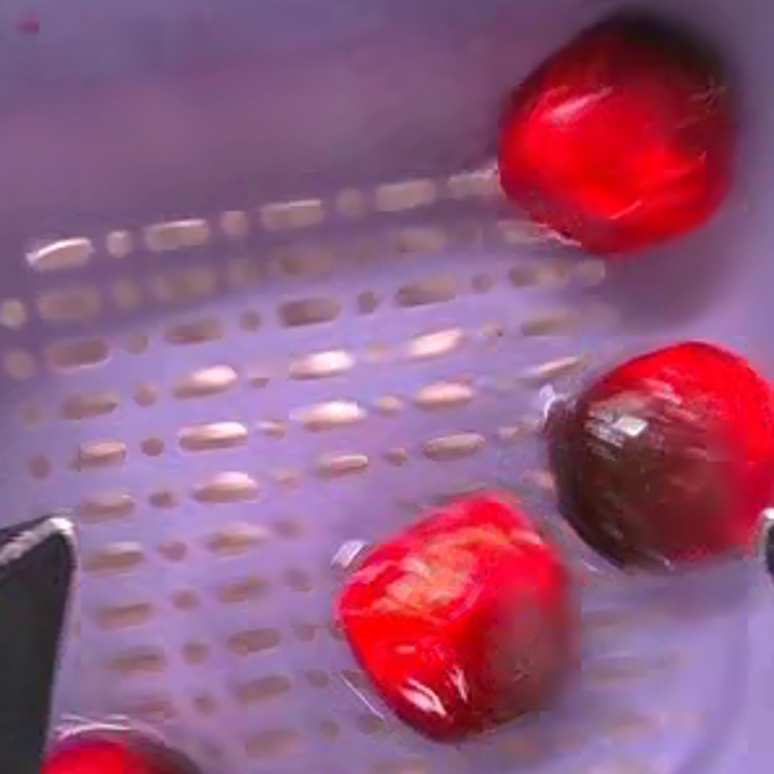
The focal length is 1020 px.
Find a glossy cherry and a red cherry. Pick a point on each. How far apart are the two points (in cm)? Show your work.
Glossy cherry: pixel (671, 449), depth ≈ 13.5 cm
Red cherry: pixel (618, 134), depth ≈ 13.1 cm
Offset across the image ≈ 4.2 cm
Depth offset = 13.5 - 13.1 = 0.4 cm
Distance = sqrt(offset across the image^2 + depth offset^2) = sqrt(4.2^2 + 0.4^2) = 4.2 cm
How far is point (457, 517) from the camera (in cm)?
14.2
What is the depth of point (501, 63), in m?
0.139
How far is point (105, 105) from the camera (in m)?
0.140
